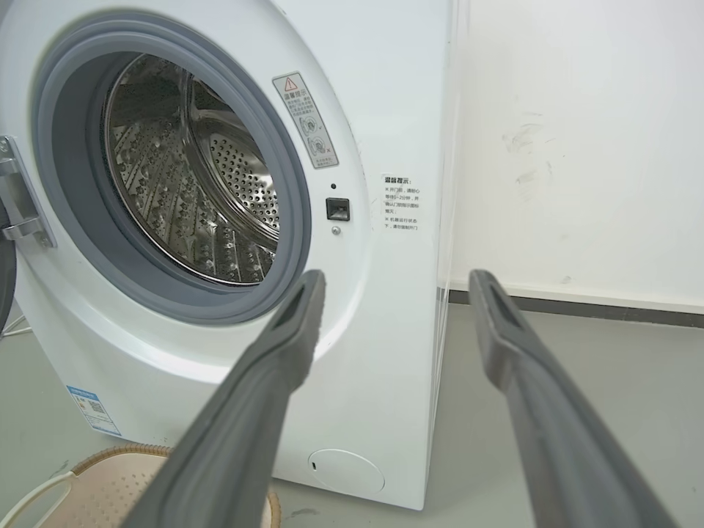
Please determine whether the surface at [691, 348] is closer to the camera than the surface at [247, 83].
no
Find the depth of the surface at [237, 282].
21.7 in
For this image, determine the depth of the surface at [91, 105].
17.9 in
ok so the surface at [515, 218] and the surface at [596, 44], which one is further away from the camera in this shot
the surface at [515, 218]
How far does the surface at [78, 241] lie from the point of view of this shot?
19.1 in
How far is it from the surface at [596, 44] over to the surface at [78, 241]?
37.0 in
